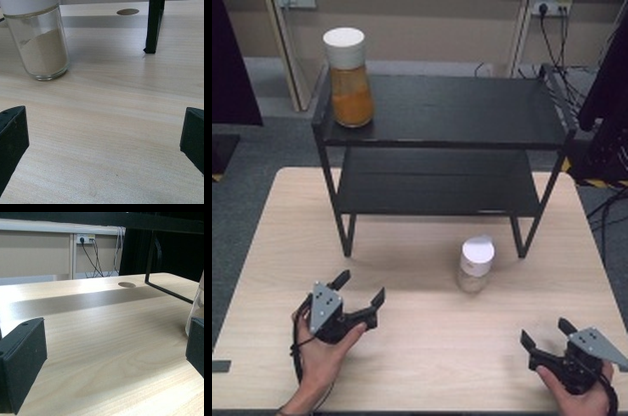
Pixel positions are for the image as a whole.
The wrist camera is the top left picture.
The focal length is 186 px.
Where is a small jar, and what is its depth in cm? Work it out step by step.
Pixel: (40, 45)
Edges: (14, 42), (63, 32)
Size in the image = √((63 − 14)² + (42 − 32)²) = 50 px
Actual size ≈ 5.9 cm
Distance = focal length × actual size ÷ size in the image = 186 × 5.9 ÷ 50 = 21.9 cm
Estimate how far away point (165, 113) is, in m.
0.173
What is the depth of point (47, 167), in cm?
14.6
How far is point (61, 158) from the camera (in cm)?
15.1
